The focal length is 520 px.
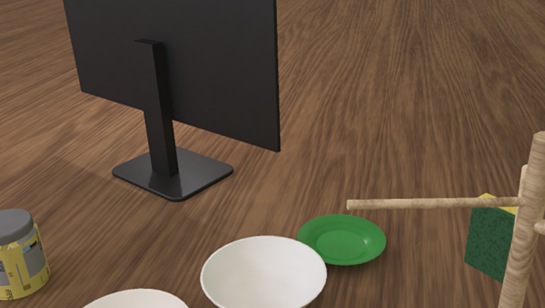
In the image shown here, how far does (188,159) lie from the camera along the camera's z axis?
112.3 centimetres

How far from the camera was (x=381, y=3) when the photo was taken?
2.79m

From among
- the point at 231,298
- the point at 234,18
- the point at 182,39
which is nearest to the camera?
the point at 231,298

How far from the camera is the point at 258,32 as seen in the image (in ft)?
2.62

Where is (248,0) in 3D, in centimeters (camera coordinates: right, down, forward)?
(-3.6, -23.2, 79.0)

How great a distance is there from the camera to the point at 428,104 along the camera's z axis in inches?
55.06

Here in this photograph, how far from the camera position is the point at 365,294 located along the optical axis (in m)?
0.73

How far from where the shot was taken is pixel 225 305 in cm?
69.9

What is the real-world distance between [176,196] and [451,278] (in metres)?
0.50

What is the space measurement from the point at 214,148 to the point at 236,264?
18.27 inches

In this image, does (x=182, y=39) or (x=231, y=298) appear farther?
(x=182, y=39)

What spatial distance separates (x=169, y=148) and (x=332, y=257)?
16.05 inches

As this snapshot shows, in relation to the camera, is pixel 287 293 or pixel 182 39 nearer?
pixel 287 293

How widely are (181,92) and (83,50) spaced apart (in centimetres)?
30.9

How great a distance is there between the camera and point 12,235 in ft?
2.31

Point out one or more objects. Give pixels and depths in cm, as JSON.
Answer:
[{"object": "plate", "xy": [343, 238], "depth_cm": 84.8}, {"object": "jar", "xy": [10, 254], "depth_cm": 70.9}, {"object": "bowl", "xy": [263, 277], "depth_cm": 76.6}, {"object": "monitor", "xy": [180, 71], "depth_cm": 94.9}]

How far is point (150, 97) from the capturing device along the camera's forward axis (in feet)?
3.25

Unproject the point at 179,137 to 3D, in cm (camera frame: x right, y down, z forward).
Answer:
(-22.5, -3.9, 125.4)
